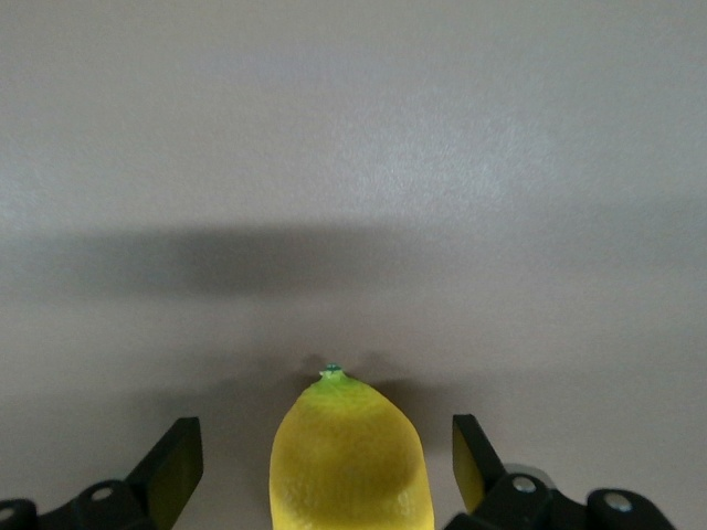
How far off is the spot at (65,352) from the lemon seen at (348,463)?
134 mm
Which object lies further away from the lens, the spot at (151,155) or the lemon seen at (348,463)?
the spot at (151,155)
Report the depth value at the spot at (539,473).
189 mm
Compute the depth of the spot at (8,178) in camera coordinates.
173 mm
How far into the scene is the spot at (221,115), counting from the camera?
171 mm
